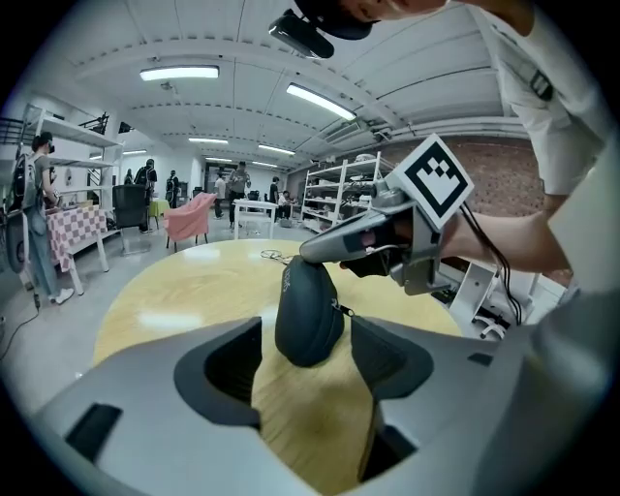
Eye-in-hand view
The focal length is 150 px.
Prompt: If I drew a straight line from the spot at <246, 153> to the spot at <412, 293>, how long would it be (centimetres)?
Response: approx 681.9 cm

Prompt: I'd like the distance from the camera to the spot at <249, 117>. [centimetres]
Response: Around 260.4 cm.

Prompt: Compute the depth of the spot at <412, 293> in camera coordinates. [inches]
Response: Maybe 5.7 in.

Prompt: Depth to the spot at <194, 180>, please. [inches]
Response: 191.8 in, roughly.

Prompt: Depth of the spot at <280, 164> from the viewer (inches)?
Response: It's roughly 210.9 in from the lens.

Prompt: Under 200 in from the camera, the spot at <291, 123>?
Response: Yes

